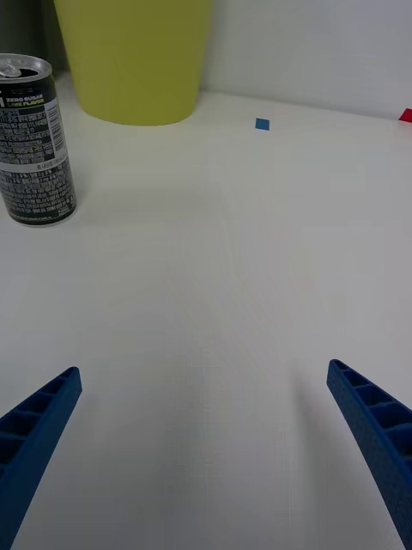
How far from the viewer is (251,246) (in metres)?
0.270

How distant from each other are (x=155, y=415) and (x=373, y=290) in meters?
0.181

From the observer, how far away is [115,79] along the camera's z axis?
0.370m

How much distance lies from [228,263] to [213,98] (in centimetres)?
36.3

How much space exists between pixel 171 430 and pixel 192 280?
10.3cm

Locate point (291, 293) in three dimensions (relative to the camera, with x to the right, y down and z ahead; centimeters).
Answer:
(6.3, 1.1, 23.8)

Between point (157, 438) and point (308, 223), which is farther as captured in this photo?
point (308, 223)

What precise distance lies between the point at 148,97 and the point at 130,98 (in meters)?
0.022

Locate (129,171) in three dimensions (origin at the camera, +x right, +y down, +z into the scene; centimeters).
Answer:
(-7.2, -10.4, 33.0)

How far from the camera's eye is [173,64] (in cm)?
37.2

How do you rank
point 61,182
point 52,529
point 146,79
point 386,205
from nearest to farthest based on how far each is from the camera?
1. point 52,529
2. point 61,182
3. point 386,205
4. point 146,79

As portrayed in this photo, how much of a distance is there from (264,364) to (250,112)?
40.9cm

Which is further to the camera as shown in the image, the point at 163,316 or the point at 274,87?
the point at 274,87

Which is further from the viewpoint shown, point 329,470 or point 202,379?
point 202,379

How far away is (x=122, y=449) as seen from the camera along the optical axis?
0.506ft

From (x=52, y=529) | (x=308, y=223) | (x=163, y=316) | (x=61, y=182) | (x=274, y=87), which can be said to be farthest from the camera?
(x=274, y=87)

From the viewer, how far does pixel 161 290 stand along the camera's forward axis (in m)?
0.226

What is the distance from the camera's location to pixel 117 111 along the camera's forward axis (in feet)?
1.302

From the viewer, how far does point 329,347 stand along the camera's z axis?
0.682ft

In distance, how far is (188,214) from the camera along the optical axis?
291 mm

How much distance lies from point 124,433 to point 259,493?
0.067 meters

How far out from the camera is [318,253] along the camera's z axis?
0.273 m

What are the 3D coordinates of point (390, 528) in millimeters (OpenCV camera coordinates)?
(81, 108, 144)
